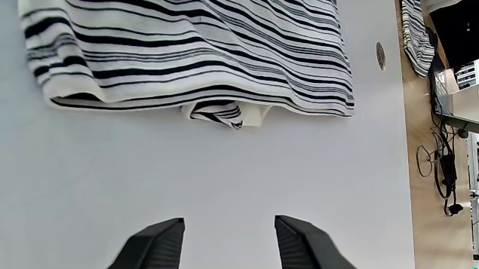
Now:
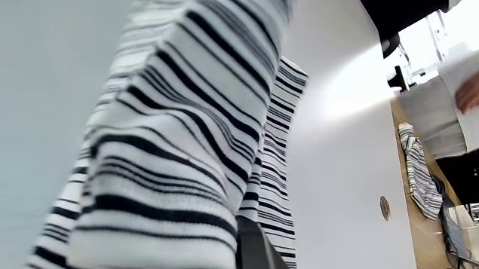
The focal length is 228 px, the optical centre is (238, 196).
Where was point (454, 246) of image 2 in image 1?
[439, 106]
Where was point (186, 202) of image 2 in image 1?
moved
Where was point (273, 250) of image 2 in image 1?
on the gripper
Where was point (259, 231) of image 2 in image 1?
on the gripper
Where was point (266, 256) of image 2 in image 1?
on the gripper
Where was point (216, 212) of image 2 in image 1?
moved
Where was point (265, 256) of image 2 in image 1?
on the gripper
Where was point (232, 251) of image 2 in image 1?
moved
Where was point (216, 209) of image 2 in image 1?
moved
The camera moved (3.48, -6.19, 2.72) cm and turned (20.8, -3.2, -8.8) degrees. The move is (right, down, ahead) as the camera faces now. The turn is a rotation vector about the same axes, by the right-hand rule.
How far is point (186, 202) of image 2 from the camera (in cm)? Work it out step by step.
In image 1: it moved, so can't triangulate
Depth by eye: about 6.3 cm
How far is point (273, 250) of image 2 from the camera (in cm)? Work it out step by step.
In image 1: it moves with the camera, so can't triangulate
Depth by eye: about 6.5 cm
